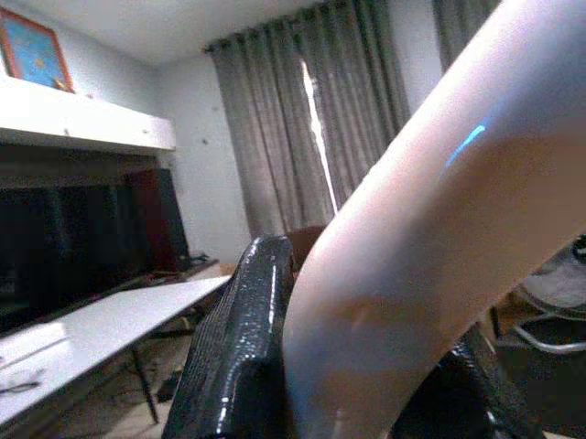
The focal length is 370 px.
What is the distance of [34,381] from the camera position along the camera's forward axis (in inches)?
33.18

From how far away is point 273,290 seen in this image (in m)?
0.066

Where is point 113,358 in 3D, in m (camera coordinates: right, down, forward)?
(-0.433, 0.346, 0.900)

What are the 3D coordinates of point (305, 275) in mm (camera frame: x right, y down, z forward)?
(2, 10, 62)

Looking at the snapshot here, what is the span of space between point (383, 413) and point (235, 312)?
0.092ft

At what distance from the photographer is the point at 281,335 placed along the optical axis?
0.198 ft

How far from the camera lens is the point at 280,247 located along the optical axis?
7.9 cm

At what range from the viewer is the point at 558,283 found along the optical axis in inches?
37.09

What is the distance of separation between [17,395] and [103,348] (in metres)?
0.191

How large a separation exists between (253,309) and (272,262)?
0.014 metres

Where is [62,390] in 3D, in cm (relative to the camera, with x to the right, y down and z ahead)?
(-48.5, 36.9, 78.6)

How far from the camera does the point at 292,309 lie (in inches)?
2.45

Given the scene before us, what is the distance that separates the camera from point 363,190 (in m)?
0.061

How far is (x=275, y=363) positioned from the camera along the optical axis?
56 millimetres

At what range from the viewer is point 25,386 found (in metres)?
0.830
